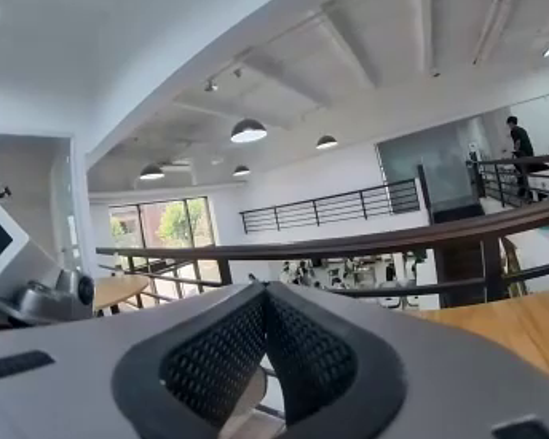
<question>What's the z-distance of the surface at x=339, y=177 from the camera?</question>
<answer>6.58 m.</answer>
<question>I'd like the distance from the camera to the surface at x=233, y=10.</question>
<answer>0.99 m.</answer>
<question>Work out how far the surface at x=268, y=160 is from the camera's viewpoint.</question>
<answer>7.30 m.</answer>
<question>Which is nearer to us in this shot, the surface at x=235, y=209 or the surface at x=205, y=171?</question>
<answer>The surface at x=205, y=171.</answer>
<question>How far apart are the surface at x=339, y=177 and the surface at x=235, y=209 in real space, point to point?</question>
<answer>3.27 m.</answer>
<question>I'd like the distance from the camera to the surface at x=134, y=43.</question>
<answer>1.63 m.</answer>
